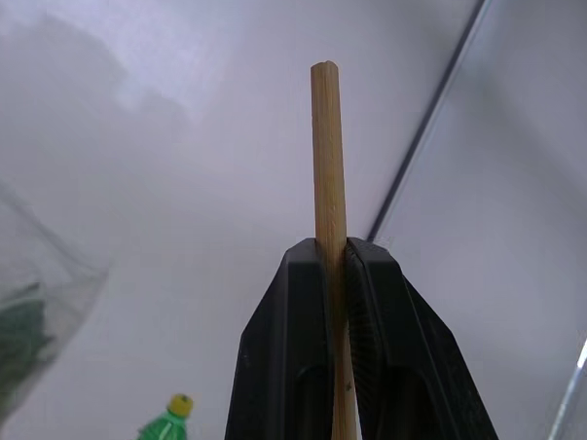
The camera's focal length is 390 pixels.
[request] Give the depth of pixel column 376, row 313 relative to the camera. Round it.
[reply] 3 inches
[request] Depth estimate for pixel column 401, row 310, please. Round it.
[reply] 3 inches
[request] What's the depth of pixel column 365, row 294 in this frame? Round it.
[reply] 3 inches
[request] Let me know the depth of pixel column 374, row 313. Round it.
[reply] 3 inches
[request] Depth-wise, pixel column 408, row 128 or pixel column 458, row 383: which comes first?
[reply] Pixel column 458, row 383
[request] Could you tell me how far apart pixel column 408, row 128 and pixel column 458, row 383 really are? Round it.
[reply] 26 inches
